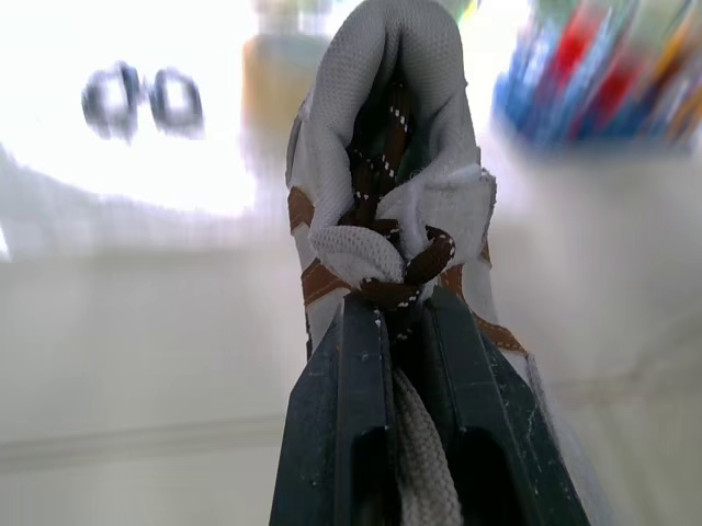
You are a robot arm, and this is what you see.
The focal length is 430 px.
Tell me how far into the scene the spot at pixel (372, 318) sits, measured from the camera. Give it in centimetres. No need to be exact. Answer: Around 7 cm.
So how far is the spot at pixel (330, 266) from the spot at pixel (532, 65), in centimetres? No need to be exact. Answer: The distance is about 34 cm.
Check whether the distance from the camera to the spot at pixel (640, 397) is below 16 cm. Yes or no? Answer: No
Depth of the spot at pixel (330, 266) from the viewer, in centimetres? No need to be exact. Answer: Roughly 9 cm from the viewpoint.
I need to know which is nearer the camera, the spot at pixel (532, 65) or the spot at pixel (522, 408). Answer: Should be the spot at pixel (522, 408).
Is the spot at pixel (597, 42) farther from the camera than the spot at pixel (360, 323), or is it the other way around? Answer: The spot at pixel (597, 42) is farther.
